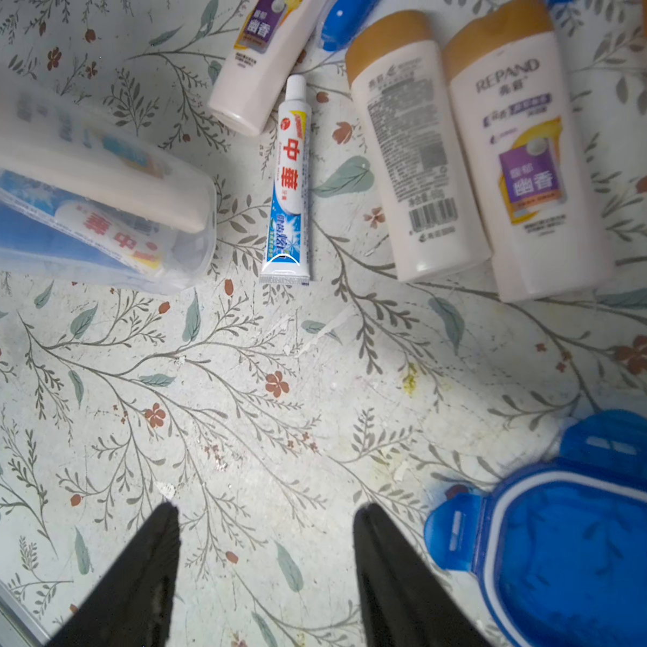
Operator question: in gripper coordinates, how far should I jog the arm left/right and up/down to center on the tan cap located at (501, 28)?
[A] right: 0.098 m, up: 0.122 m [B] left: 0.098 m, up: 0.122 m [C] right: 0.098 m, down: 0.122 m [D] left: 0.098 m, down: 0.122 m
[A]
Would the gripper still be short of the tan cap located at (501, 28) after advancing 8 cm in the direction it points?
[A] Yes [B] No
[A]
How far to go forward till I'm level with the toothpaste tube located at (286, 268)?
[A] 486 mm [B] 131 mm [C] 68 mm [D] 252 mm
[B]
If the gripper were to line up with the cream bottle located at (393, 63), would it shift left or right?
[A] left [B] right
[B]
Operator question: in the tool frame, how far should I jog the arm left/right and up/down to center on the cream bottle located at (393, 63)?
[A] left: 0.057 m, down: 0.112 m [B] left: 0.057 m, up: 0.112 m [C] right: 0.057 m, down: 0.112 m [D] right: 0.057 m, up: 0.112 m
[D]
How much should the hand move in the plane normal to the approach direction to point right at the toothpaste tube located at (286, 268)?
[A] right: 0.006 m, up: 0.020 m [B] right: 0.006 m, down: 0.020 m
[A]
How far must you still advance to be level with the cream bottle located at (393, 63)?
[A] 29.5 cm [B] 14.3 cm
[B]
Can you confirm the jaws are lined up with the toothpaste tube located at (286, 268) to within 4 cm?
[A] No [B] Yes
[B]
